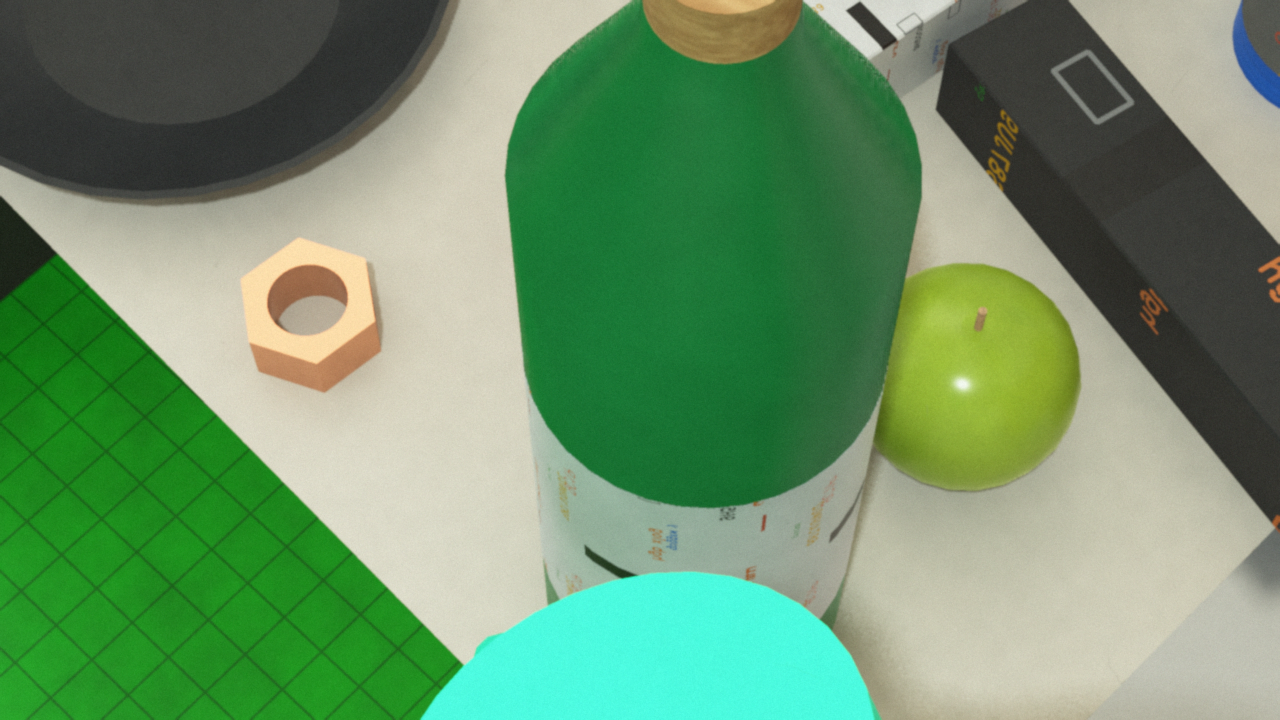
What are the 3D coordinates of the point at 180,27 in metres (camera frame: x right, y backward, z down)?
(-0.153, -0.796, -0.111)

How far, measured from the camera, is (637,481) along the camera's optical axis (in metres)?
0.55

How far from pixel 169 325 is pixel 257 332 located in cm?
4.0

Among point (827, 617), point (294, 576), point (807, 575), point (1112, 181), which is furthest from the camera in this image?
point (294, 576)

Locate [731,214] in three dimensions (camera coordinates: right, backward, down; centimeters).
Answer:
(1.8, -46.5, -2.8)

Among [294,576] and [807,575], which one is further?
[294,576]

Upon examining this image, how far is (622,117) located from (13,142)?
35.4 centimetres

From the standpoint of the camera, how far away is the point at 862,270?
1.595 ft

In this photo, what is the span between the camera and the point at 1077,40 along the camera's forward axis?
0.75 meters

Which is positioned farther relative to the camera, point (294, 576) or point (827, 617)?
point (294, 576)

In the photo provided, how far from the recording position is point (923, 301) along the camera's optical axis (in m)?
0.69

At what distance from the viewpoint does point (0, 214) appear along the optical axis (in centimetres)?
170.9

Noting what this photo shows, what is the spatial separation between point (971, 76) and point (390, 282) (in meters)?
0.19

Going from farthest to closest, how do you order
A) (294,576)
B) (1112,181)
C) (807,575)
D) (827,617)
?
(294,576), (1112,181), (827,617), (807,575)

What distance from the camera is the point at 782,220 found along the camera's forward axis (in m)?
0.47

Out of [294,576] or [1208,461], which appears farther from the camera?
[294,576]

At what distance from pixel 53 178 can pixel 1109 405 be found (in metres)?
0.34

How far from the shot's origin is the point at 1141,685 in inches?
27.44

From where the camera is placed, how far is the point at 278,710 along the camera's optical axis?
5.375ft

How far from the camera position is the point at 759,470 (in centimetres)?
53.9

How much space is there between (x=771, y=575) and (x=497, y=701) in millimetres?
253

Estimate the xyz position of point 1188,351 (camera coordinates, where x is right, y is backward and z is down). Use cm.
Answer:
(16.3, -71.1, -0.3)

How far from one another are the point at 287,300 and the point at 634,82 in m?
0.31
